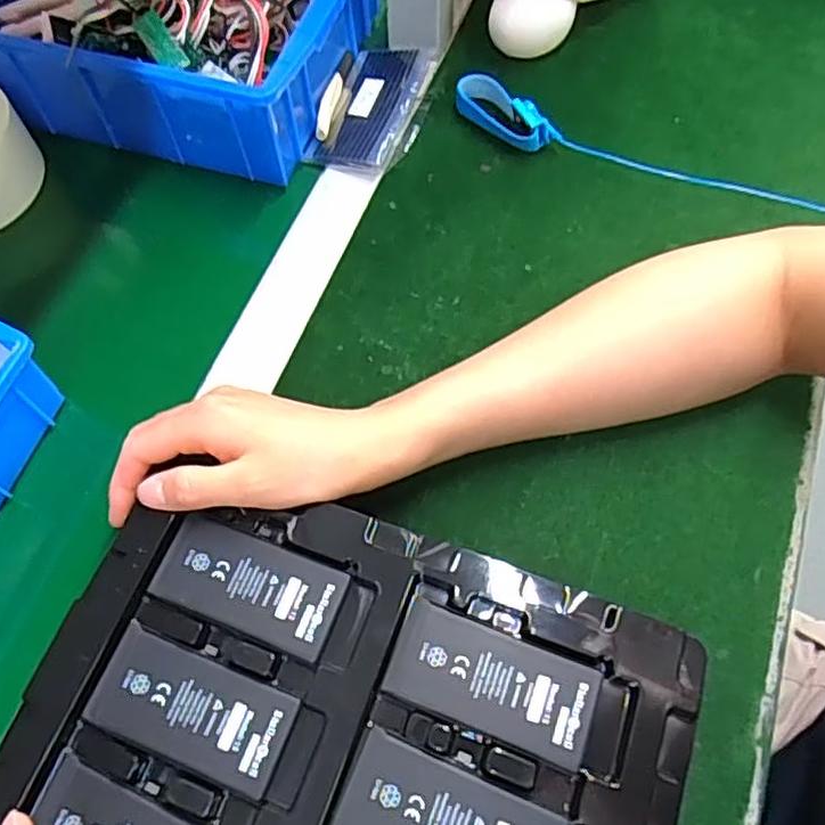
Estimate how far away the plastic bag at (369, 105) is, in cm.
51.4
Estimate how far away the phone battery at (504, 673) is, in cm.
31.4
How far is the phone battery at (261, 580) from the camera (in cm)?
33.8
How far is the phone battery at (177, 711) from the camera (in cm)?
31.4
